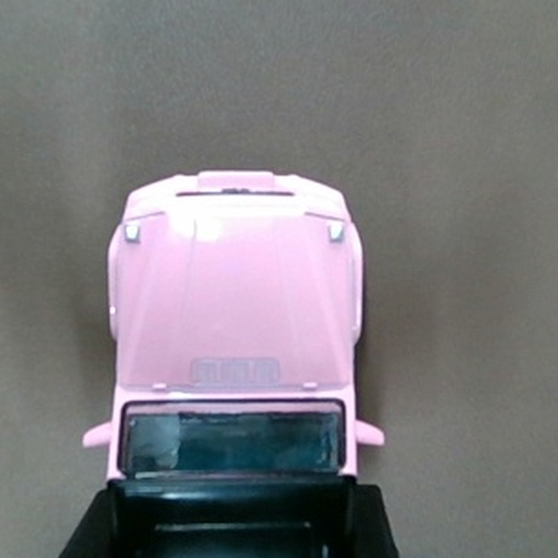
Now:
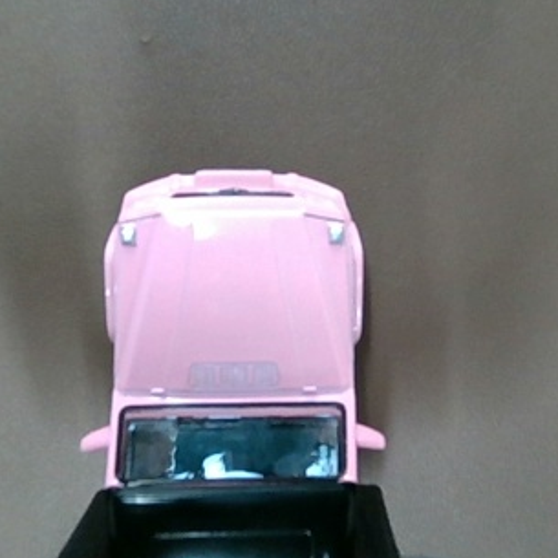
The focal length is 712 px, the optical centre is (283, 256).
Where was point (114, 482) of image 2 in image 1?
moved
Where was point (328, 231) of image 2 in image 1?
moved
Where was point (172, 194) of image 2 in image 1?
moved
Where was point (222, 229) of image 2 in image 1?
moved
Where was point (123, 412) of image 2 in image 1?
moved
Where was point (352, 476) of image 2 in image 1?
moved
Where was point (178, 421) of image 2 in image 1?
moved
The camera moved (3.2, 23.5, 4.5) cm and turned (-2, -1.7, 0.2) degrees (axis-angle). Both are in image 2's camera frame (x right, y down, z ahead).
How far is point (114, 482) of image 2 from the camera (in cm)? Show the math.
Match in image 1: it moved, so can't triangulate
Depth by eye ~ 12.3 cm
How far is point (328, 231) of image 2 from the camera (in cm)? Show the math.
Match in image 1: it moved, so can't triangulate
Depth by eye ~ 12.6 cm
